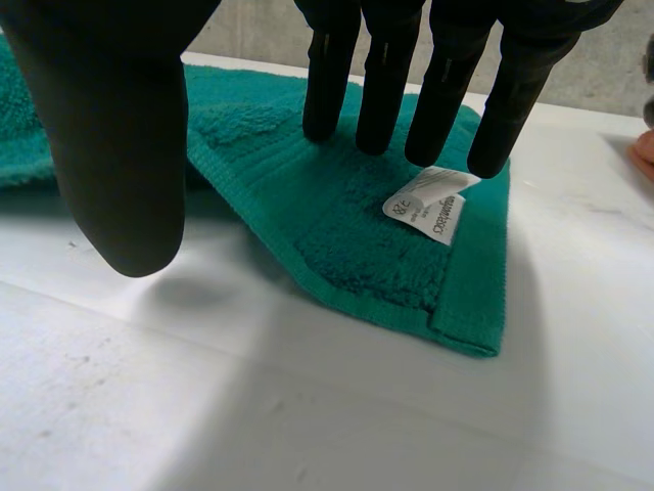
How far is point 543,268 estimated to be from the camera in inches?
5.89

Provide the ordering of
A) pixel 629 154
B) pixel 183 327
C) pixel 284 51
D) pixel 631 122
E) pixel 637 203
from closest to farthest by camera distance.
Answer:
pixel 183 327 → pixel 637 203 → pixel 629 154 → pixel 631 122 → pixel 284 51

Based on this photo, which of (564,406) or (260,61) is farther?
(260,61)

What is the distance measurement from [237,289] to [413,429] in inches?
2.57

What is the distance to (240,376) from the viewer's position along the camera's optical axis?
101 mm

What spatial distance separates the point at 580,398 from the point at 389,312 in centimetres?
5.3

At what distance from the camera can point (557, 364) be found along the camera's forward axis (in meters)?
0.111

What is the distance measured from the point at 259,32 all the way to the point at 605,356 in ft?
2.017

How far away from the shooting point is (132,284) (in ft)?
0.419

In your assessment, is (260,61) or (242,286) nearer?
(242,286)

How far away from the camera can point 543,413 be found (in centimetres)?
9.7

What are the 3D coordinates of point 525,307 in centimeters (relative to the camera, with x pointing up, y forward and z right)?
(-2.1, 13.0, 6.6)

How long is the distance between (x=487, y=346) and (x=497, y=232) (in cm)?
6.7

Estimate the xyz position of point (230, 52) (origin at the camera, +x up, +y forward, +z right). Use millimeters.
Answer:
(293, 619, -144)

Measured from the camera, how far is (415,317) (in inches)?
4.72

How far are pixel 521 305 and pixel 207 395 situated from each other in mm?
100

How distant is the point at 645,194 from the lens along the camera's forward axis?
0.230 meters

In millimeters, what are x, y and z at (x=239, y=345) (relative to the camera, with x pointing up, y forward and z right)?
(-28, 109, -23)

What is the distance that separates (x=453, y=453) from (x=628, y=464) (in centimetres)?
3.8

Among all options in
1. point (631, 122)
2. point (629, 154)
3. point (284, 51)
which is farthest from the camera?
point (284, 51)

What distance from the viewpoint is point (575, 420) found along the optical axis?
0.315 feet

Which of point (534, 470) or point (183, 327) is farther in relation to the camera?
point (183, 327)

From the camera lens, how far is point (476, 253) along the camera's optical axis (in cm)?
15.2
